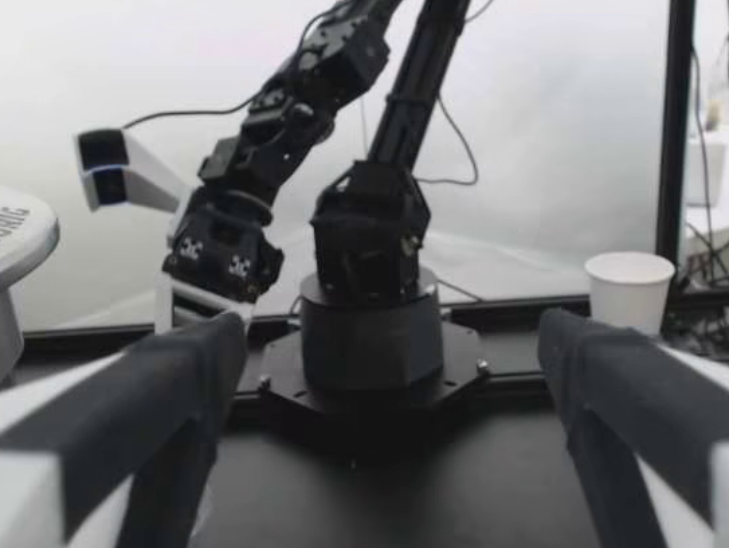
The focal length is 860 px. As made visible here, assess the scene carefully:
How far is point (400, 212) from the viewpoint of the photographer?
0.651 meters

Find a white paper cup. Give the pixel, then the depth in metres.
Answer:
(630,286), 0.720 metres

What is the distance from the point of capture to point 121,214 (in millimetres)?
963

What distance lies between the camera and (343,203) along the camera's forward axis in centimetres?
67.0

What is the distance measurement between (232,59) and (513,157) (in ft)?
1.053

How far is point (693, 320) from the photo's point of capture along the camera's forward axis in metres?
0.822

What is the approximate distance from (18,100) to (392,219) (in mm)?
481

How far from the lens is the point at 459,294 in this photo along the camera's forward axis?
897 millimetres

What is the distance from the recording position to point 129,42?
2.959ft

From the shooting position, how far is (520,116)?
3.009 ft

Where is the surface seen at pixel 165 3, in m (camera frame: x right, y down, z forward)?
(-0.204, -0.279, 0.892)

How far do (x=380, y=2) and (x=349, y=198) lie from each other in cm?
14.9

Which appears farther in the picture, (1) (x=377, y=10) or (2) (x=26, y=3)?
(2) (x=26, y=3)

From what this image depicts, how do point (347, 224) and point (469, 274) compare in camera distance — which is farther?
point (469, 274)

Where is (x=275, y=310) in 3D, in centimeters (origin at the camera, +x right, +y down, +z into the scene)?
(-9.3, 3.9, 90.1)

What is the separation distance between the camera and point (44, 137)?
0.925m

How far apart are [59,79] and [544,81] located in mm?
504

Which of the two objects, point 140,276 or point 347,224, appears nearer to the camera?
point 347,224
